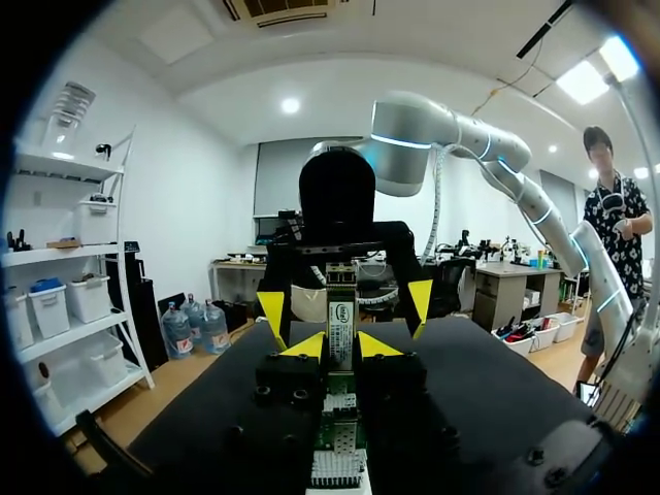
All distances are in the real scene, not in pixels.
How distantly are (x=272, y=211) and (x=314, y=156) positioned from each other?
332.5cm

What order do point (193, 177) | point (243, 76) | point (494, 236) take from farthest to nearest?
point (494, 236) > point (193, 177) > point (243, 76)

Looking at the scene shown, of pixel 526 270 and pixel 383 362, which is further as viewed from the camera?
pixel 526 270

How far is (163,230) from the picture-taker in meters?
1.650

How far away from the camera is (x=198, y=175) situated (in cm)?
212.2

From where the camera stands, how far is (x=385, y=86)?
1.688 m

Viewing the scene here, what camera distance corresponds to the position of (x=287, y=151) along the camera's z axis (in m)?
3.156

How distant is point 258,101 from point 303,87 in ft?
1.831

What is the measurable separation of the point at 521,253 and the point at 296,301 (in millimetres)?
2886

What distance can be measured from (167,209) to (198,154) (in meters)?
0.846

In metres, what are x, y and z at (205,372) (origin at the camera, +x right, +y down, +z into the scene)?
(-0.266, 0.239, 0.320)

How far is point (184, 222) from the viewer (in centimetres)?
196.6

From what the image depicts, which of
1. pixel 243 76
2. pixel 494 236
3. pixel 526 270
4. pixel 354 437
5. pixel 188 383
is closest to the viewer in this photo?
pixel 354 437

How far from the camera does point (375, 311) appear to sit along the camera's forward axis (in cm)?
204.6

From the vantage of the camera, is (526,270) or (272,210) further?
(272,210)

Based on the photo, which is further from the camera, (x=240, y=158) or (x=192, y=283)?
(x=240, y=158)

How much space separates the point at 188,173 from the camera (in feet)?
6.354

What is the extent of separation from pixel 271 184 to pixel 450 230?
2.829m

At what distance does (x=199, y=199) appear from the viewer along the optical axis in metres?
2.205

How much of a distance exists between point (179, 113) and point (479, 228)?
420.8cm

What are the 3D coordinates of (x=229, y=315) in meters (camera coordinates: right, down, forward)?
(-1.212, 0.688, 2.087)

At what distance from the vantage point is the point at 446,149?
1.015 ft

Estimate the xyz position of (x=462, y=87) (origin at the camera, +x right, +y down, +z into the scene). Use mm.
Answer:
(1231, -1662, 1444)
